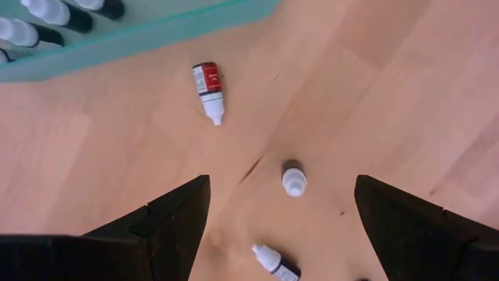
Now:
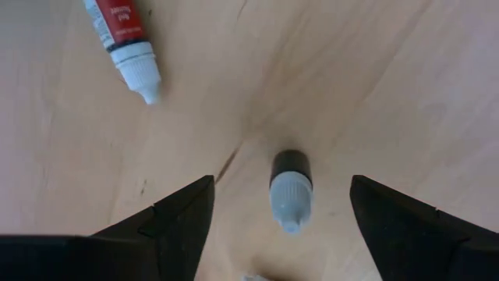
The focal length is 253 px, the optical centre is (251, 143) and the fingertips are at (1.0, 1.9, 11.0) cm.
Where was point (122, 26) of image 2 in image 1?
[212, 83]
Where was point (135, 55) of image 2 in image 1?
[214, 98]
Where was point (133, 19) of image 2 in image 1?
[218, 80]
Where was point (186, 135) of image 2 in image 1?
[231, 146]
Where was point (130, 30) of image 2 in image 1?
[215, 85]
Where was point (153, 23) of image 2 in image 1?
[224, 81]
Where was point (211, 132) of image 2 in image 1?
[246, 146]
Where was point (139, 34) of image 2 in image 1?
[218, 87]
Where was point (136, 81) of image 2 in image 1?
[212, 112]
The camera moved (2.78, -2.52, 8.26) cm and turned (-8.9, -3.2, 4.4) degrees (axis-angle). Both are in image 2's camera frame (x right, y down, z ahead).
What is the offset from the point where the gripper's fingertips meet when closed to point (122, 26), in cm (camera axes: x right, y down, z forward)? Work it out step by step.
Match in image 1: (212, 83)
Lens distortion: small
Corrected for the turn = (212, 83) rotated by (8.9, 3.2, -4.4) degrees = (219, 43)
Disparity in x = 219 - 122 = 97 px
Pixels from centre = 219 - 251 = -32 px
Depth = (focal length * move right - pixels from centre * move ahead) / disparity = (253 * 2.78 - (-32) * 8.26) / 97 = (703.34 - (-264.32)) / 97 = 967.66 / 97 = 10.0 cm
Right of the camera = (x - centre x) * depth / focal length = (122 - 251) * 10.0 / 253 = -5.1 cm
Down from the camera = (y - centre y) * depth / focal length = (26 - 143) * 10.0 / 253 = -4.6 cm
Offset = (right, down, depth) - fingertips = (-5.1, -4.6, 10.0) - (1.0, 1.9, 11.0) = (-6.1, -6.5, -1.0) cm
Is that point where the fingertips would close? no
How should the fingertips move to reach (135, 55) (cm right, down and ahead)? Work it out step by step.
Match in image 1: (214, 98)
Lens distortion: small
Corrected for the turn = (214, 98) rotated by (8.9, 3.2, -4.4) degrees = (222, 59)
Disparity in x = 222 - 135 = 87 px
Pixels from centre = 222 - 251 = -29 px
Depth = (focal length * move right - pixels from centre * move ahead) / disparity = (253 * 2.78 - (-29) * 8.26) / 87 = (703.34 - (-239.54)) / 87 = 942.88 / 87 = 10.8 cm
Right of the camera = (x - centre x) * depth / focal length = (135 - 251) * 10.8 / 253 = -5.0 cm
Down from the camera = (y - centre y) * depth / focal length = (55 - 143) * 10.8 / 253 = -3.8 cm
Offset = (right, down, depth) - fingertips = (-5.0, -3.8, 10.8) - (1.0, 1.9, 11.0) = (-6.0, -5.7, -0.2) cm
Is that point where the fingertips would close? no
